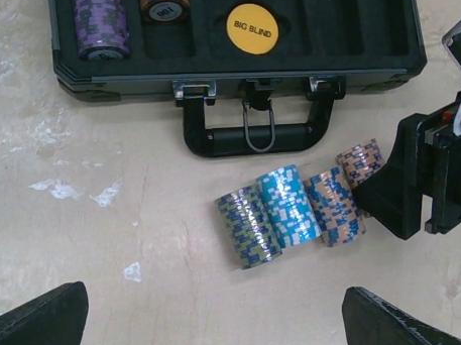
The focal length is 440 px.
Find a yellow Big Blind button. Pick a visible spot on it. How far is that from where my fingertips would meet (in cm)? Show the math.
Where the fingertips would meet: pixel (214, 293), depth ≈ 14.8 cm
Yellow Big Blind button: pixel (252, 24), depth ≈ 38.8 cm
Forward = object depth − fingertip depth = 38.8 − 14.8 = 24.0 cm
Right of the fingertips ≈ 2.2 cm
Down from the fingertips ≈ -20.0 cm
Distance = √(forward² + right² + down²) = √(24.0² + 2.2² + (-20.0)²) = 31.3 cm
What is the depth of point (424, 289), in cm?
45.1
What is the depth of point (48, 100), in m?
0.372
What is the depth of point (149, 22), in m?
0.364
